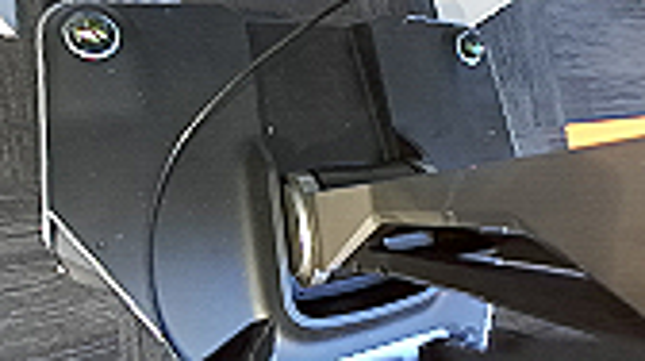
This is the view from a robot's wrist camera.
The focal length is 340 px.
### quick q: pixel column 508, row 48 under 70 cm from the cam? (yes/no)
no

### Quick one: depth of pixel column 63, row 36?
36.9 cm

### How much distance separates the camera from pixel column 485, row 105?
57.1 cm

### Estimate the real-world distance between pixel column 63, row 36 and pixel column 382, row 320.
48.6 cm

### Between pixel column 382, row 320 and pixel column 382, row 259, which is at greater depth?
pixel column 382, row 320

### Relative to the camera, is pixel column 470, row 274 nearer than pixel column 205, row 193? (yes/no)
yes

